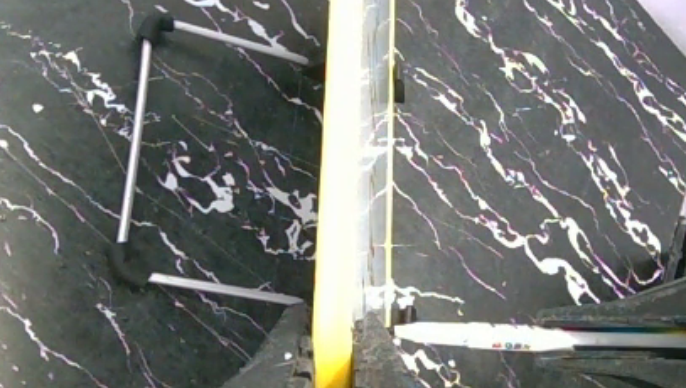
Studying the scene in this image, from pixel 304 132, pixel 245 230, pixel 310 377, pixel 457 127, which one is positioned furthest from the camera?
pixel 457 127

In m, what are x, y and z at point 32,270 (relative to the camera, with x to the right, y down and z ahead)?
(-0.141, 0.035, 0.330)

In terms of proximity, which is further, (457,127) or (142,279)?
(457,127)

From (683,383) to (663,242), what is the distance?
16.23 inches

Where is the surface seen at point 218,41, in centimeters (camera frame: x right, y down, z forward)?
(-7.4, -9.0, 43.9)

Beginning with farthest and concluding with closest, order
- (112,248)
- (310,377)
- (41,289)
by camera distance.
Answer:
(112,248) → (41,289) → (310,377)

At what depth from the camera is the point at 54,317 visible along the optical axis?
0.33 metres

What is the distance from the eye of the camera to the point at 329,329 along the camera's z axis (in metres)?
0.12

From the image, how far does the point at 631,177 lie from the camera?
630mm

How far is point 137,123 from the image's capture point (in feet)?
1.27

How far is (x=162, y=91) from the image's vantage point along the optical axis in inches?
15.92

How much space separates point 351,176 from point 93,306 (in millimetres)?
246

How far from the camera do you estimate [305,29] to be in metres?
0.48

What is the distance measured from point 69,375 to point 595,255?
0.40m

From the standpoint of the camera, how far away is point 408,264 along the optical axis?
0.45 m

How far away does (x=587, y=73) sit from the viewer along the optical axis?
0.66 meters

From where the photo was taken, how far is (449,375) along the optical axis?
1.427ft

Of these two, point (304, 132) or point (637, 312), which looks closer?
point (637, 312)

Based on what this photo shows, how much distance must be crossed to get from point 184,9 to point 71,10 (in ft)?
0.22

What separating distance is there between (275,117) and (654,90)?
442 mm

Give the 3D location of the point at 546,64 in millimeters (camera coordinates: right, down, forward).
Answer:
(173, -109, 625)

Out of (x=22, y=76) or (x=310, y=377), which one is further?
(x=22, y=76)

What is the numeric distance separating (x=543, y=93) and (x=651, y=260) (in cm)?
16.6
